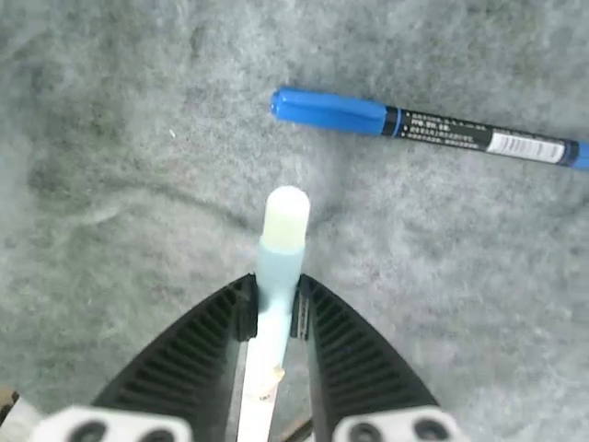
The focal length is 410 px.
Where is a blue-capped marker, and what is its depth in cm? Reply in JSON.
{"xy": [328, 110], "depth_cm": 15.3}
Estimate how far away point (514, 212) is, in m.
0.18
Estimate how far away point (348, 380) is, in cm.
9.1
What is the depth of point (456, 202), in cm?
17.8
